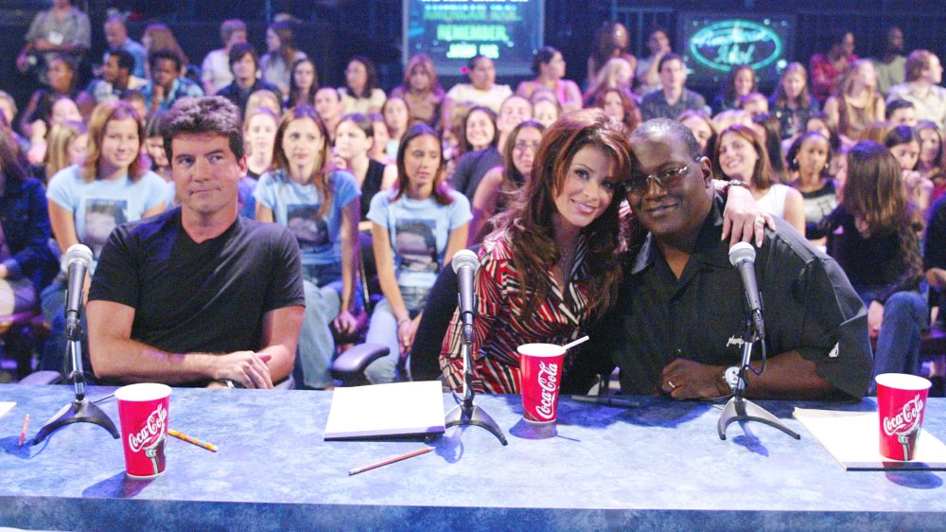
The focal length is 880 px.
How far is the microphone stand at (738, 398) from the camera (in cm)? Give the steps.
Opposite edges: (751, 321), (798, 439)
True size across the line of sight ≈ 25.9 cm
Size in the image = √((798 − 751)² + (439 − 321)²) = 127 px
Distance from the camera = focal length × true size ÷ size in the image = 880 × 25.9 ÷ 127 = 179.5 cm
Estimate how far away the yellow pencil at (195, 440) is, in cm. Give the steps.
Opposite edges: (168, 430), (217, 450)
True size across the line of sight ≈ 10.3 cm
Size in the image = √((217 − 168)² + (450 − 430)²) = 53 px
Distance from the camera = focal length × true size ÷ size in the image = 880 × 10.3 ÷ 53 = 171.0 cm
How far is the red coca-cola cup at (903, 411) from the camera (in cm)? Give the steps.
Opposite edges: (902, 373), (896, 461)
True size across the line of sight ≈ 15.8 cm
Size in the image = √((902 − 896)² + (461 − 373)²) = 88 px
Distance from the camera = focal length × true size ÷ size in the image = 880 × 15.8 ÷ 88 = 158.0 cm
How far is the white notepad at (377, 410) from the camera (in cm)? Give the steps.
Opposite edges: (328, 413), (444, 407)
True size across the line of sight ≈ 24.6 cm
Size in the image = √((444 − 328)² + (413 − 407)²) = 116 px
Distance from the camera = focal length × true size ÷ size in the image = 880 × 24.6 ÷ 116 = 186.6 cm
